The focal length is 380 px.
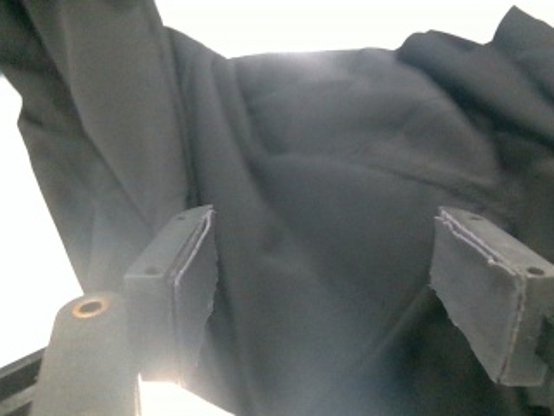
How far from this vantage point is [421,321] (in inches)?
5.29

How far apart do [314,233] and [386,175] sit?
0.145ft

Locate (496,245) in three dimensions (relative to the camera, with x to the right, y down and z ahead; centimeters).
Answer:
(4.7, 0.8, 7.8)

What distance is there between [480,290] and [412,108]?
0.139 meters

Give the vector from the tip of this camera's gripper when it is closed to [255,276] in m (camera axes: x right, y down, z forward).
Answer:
(-0.022, 0.023, 0.053)

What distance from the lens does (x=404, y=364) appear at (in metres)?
0.131

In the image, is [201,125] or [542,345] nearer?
[542,345]

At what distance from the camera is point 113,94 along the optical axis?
0.667 ft

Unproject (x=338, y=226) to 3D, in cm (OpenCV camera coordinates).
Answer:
(2.7, 0.8, 16.7)

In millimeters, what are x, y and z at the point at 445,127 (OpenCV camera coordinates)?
(85, -41, 187)

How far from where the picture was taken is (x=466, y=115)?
19.3 centimetres

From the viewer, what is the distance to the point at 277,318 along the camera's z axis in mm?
154

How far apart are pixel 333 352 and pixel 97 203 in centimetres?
13.7

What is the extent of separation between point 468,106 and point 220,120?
12.9cm

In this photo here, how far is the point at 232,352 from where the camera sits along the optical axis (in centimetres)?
14.8

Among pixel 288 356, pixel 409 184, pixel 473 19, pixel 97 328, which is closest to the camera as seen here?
pixel 97 328

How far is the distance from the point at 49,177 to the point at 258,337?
0.150m

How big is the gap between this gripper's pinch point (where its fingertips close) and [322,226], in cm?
5.7

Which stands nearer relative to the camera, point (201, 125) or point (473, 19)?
point (201, 125)

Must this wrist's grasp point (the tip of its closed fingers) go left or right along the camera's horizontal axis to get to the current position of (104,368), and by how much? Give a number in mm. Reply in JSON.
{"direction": "left", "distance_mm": 37}

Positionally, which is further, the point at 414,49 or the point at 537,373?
the point at 414,49

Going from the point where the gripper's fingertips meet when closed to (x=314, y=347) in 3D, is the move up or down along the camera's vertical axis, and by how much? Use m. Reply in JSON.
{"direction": "down", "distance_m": 0.045}

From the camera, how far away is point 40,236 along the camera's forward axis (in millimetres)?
203

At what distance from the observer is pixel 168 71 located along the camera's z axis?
8.11 inches

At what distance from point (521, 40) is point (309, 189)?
0.443 ft

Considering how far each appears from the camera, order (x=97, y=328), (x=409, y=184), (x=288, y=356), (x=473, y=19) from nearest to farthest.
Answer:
(x=97, y=328), (x=288, y=356), (x=409, y=184), (x=473, y=19)

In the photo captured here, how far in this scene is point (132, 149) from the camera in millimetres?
192
